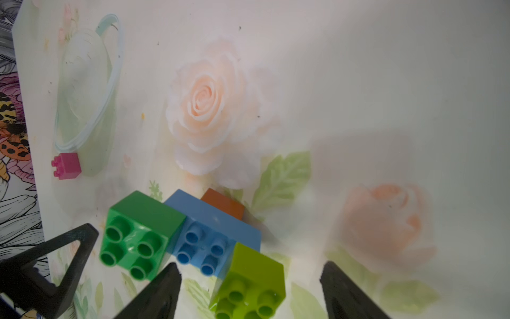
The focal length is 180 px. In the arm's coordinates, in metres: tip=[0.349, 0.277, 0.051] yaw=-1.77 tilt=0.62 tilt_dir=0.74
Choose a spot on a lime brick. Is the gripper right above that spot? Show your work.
Lime brick: at (254, 273)
Spot straight below the gripper: (251, 268)
Error right in the picture ≈ 0.005 m
Error up in the picture ≈ 0.003 m
Picture right, in the arm's axes = (cos(yaw), sin(yaw)) = (cos(-1.77), sin(-1.77)) = (-0.198, -0.980)
Picture up, in the arm's axes = (-sin(yaw), cos(yaw)) = (0.980, -0.198)
Move = error right · picture right + error up · picture up = 0.005 · (-0.198, -0.980) + 0.003 · (0.980, -0.198) = (0.002, -0.005) m
New position = tip + move = (0.349, 0.277) + (0.002, -0.005) = (0.351, 0.272) m
Length of the move = √(0.002² + (-0.005)²) = 0.005 m
Lined up (within 0.02 m)? 0.005 < 0.02, so yes
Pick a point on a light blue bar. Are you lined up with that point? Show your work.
Light blue bar: at (210, 220)
Spot straight below the gripper: (251, 268)
Error right in the picture ≈ -0.030 m
Error up in the picture ≈ 0.017 m
Picture right, in the arm's axes = (cos(yaw), sin(yaw)) = (cos(-1.77), sin(-1.77)) = (-0.198, -0.980)
Picture up, in the arm's axes = (-sin(yaw), cos(yaw)) = (0.980, -0.198)
Move = error right · picture right + error up · picture up = -0.030 · (-0.198, -0.980) + 0.017 · (0.980, -0.198) = (0.023, 0.026) m
New position = tip + move = (0.349, 0.277) + (0.023, 0.026) = (0.372, 0.303) m
Length of the move = √(0.023² + 0.026²) = 0.035 m
Lined up (within 0.02 m)? 0.035 ≥ 0.02, so no
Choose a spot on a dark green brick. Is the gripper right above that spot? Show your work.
Dark green brick: at (137, 220)
Spot straight below the gripper: (251, 268)
Error right in the picture ≈ -0.049 m
Error up in the picture ≈ 0.025 m
Picture right, in the arm's axes = (cos(yaw), sin(yaw)) = (cos(-1.77), sin(-1.77)) = (-0.198, -0.980)
Picture up, in the arm's axes = (-sin(yaw), cos(yaw)) = (0.980, -0.198)
Move = error right · picture right + error up · picture up = -0.049 · (-0.198, -0.980) + 0.025 · (0.980, -0.198) = (0.034, 0.043) m
New position = tip + move = (0.349, 0.277) + (0.034, 0.043) = (0.383, 0.320) m
Length of the move = √(0.034² + 0.043²) = 0.055 m
Lined up (within 0.02 m)? 0.055 ≥ 0.02, so no
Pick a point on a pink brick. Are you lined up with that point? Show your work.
Pink brick: at (67, 166)
Spot straight below the gripper: (251, 268)
Error right in the picture ≈ -0.337 m
Error up in the picture ≈ 0.030 m
Picture right, in the arm's axes = (cos(yaw), sin(yaw)) = (cos(-1.77), sin(-1.77)) = (-0.198, -0.980)
Picture up, in the arm's axes = (-sin(yaw), cos(yaw)) = (0.980, -0.198)
Move = error right · picture right + error up · picture up = -0.337 · (-0.198, -0.980) + 0.030 · (0.980, -0.198) = (0.096, 0.324) m
New position = tip + move = (0.349, 0.277) + (0.096, 0.324) = (0.445, 0.601) m
Length of the move = √(0.096² + 0.324²) = 0.338 m
Lined up (within 0.02 m)? 0.338 ≥ 0.02, so no
